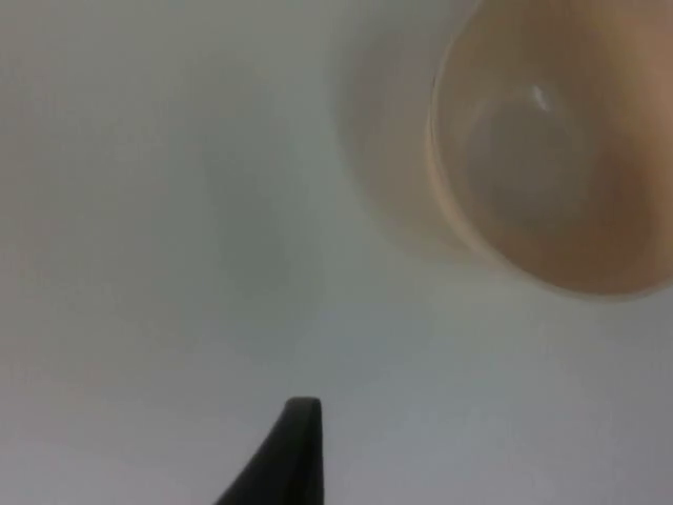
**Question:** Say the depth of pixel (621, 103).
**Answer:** about 32.8cm

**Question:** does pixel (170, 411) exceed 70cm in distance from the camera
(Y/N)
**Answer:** N

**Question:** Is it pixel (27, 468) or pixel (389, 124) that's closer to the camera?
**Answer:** pixel (27, 468)

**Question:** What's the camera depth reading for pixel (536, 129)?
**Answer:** about 34.2cm

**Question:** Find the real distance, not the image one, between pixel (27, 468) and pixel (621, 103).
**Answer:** about 32.7cm

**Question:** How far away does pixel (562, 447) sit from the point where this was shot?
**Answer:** about 32.8cm

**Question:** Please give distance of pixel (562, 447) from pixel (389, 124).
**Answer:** about 18.5cm

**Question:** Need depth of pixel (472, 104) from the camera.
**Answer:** about 33.6cm

